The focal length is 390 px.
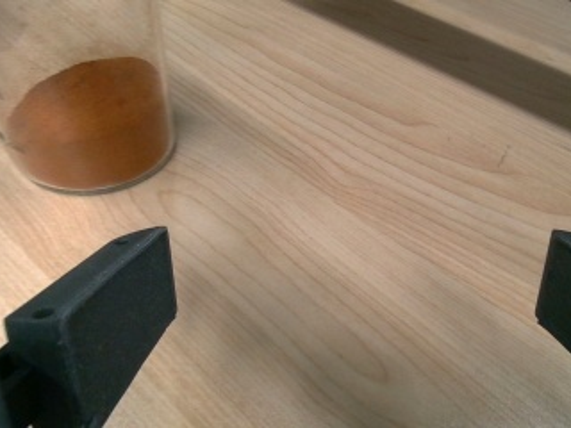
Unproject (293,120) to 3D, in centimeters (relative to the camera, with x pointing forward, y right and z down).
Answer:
(21.2, 0.5, -5.1)

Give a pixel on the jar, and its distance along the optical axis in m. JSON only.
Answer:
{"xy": [90, 122], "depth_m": 0.146}

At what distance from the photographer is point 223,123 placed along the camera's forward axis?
0.20 metres

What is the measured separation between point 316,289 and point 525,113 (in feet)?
0.69

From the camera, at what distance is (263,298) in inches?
5.61

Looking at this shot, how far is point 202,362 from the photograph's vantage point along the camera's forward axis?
12.7cm

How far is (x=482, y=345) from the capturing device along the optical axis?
0.14m

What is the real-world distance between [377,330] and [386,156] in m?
0.10

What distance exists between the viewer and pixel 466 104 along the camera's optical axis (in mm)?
248

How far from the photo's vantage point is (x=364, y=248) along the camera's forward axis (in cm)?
16.2

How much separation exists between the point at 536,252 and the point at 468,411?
0.09m

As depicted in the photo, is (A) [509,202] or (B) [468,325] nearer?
(B) [468,325]

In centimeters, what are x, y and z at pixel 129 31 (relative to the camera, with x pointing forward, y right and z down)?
(13.7, -5.3, -6.2)

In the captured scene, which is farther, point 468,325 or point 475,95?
point 475,95

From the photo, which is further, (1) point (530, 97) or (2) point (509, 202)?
(1) point (530, 97)

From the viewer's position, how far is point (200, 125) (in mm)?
201

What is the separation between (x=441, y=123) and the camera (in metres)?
0.23

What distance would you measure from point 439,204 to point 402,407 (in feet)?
0.33
